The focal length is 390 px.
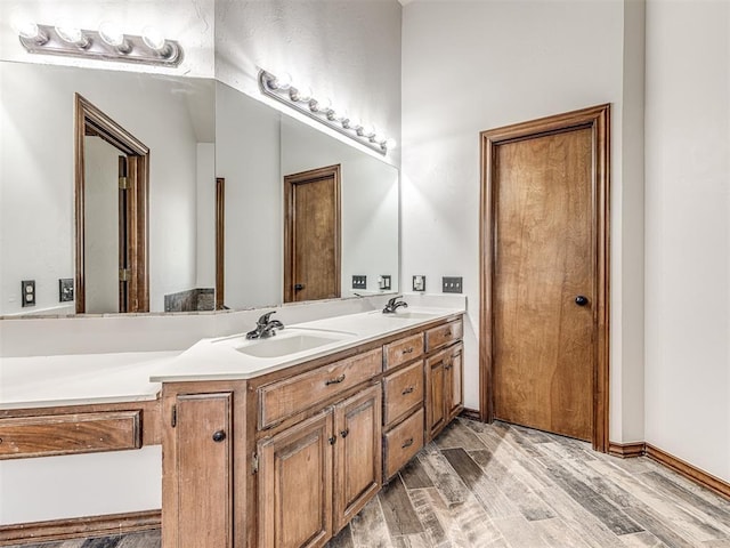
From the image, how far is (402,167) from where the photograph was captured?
3.10 meters

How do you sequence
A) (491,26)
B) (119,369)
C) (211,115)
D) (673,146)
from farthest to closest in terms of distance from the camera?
(491,26)
(673,146)
(211,115)
(119,369)

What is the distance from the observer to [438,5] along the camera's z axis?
9.54 feet

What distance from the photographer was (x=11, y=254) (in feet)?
5.07

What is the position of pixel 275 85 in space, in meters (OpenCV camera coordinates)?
(-0.47, -0.99, 2.02)

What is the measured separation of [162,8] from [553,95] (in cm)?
221

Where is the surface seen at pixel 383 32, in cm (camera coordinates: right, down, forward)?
(14, -181, 290)

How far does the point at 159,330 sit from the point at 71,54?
120cm

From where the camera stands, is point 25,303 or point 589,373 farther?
point 589,373

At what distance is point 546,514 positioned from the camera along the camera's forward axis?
1.73m

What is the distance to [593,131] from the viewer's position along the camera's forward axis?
2.32 meters

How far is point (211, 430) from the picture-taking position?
115 cm

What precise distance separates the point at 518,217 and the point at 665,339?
1.09 metres

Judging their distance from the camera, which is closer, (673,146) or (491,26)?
(673,146)

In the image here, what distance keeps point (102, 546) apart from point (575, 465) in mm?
2315

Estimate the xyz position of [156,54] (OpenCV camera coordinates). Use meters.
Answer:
(-0.90, -0.95, 1.68)

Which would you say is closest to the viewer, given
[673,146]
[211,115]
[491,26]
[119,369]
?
[119,369]

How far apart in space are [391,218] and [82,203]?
197 centimetres

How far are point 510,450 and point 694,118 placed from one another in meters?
2.08

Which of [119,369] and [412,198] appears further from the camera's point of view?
[412,198]

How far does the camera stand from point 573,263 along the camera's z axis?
2434mm

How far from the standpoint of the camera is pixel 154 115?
5.66 ft

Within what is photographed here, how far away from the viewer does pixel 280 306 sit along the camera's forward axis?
205 centimetres
